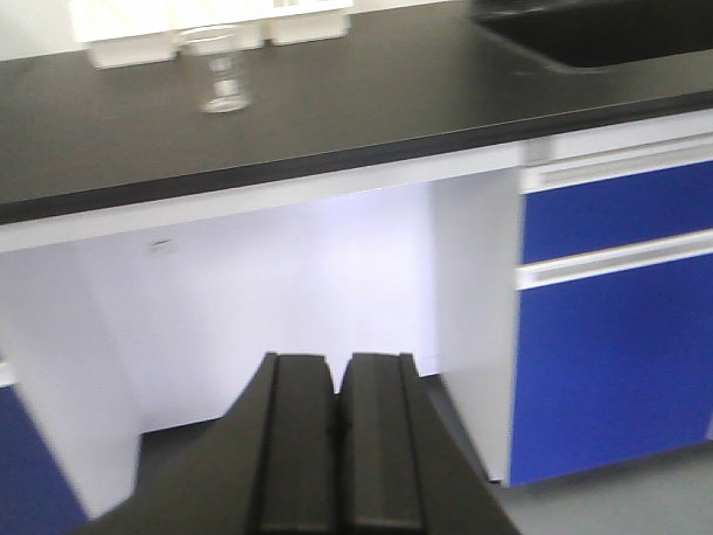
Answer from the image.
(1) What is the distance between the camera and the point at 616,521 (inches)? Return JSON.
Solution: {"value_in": 41.9}
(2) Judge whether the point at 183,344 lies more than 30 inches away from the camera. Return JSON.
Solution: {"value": true}
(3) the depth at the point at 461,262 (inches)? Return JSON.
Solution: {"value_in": 38.6}
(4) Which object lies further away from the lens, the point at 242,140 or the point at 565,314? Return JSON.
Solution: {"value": "point at 565,314"}
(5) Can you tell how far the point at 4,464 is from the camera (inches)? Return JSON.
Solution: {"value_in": 31.8}
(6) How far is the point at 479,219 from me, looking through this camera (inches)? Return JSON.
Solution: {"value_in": 33.6}
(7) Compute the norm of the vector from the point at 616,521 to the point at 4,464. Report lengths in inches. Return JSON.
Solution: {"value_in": 39.6}
